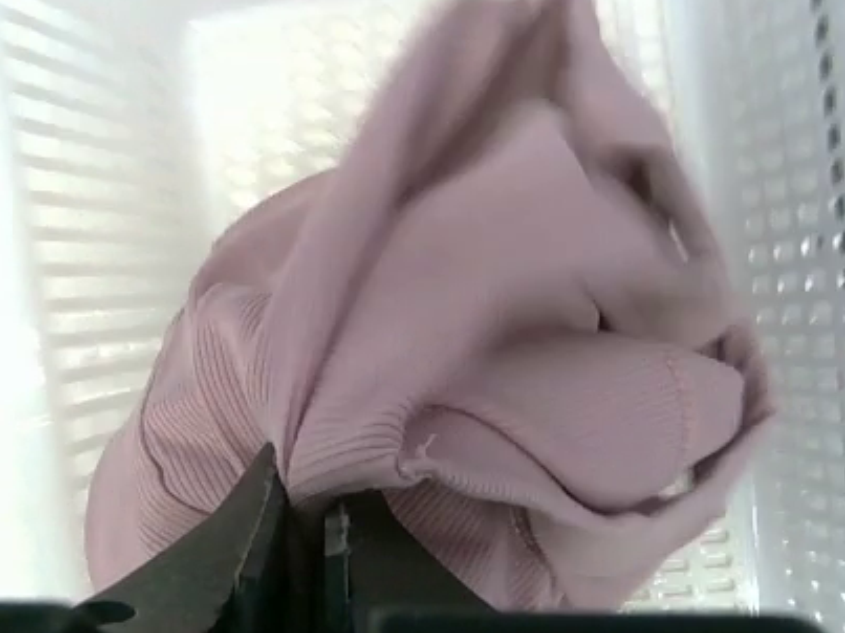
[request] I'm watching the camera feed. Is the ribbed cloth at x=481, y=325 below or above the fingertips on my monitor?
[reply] above
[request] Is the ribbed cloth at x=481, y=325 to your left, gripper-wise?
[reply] no
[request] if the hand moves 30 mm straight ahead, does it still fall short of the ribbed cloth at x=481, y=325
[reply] no
